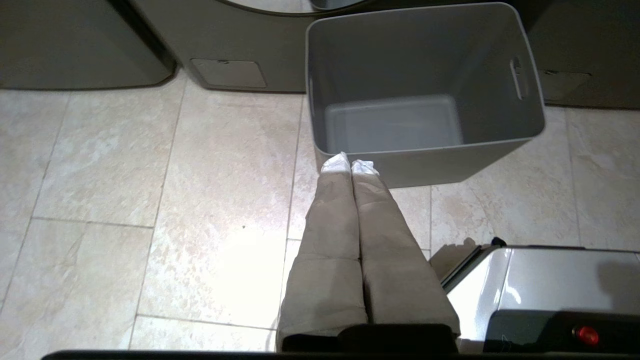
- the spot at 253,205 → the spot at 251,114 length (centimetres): 25.0
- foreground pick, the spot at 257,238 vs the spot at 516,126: spot at 516,126
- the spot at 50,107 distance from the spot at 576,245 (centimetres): 142.3
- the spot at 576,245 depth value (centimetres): 73.6
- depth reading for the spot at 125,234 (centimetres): 82.5
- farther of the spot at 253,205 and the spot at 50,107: spot at 50,107
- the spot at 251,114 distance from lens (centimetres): 88.6
